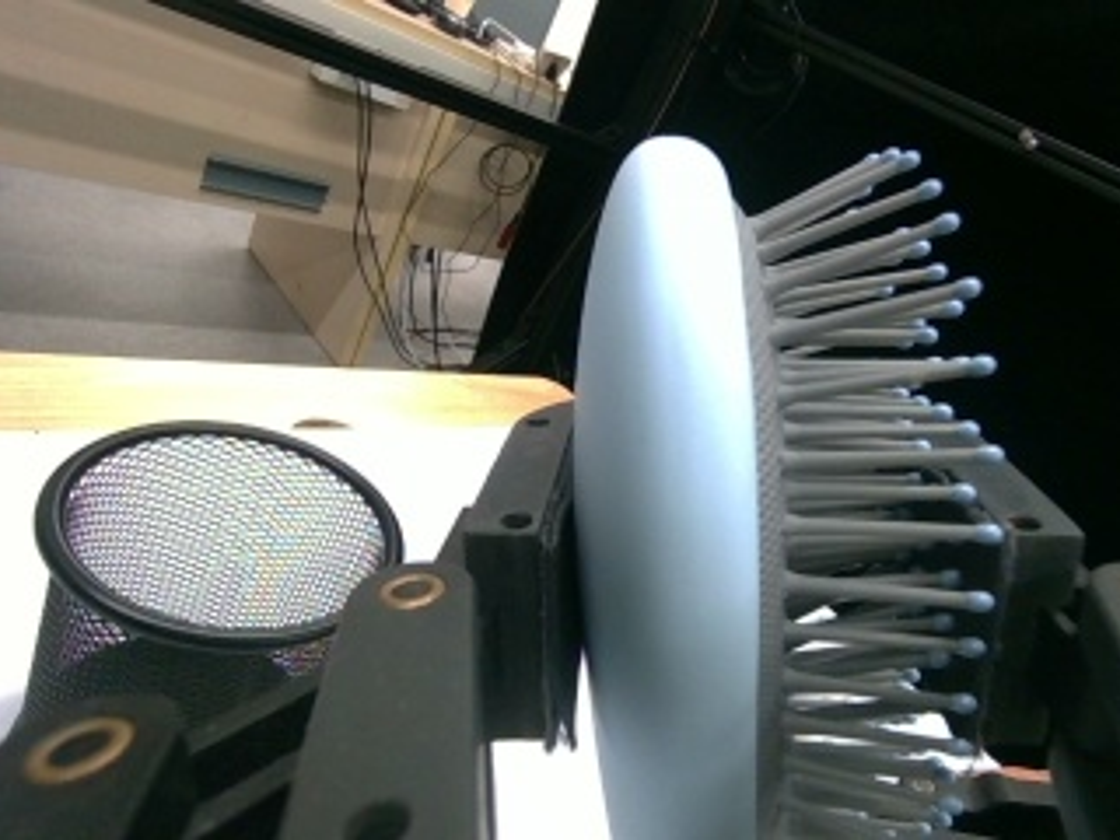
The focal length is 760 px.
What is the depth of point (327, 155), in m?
1.382
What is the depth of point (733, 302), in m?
0.077
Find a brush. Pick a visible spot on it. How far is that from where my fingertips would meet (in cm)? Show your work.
Where the fingertips would meet: at (720, 470), depth ≈ 11.4 cm
Brush: at (782, 610), depth ≈ 7.6 cm
Forward = object depth - fingertip depth = 7.6 - 11.4 = -3.8 cm
Right of the fingertips ≈ 0.3 cm
Down from the fingertips ≈ 1.2 cm
Distance = sqrt(forward^2 + right^2 + down^2) = sqrt((-3.8)^2 + 0.3^2 + 1.2^2) = 4.0 cm
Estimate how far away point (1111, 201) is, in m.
0.996
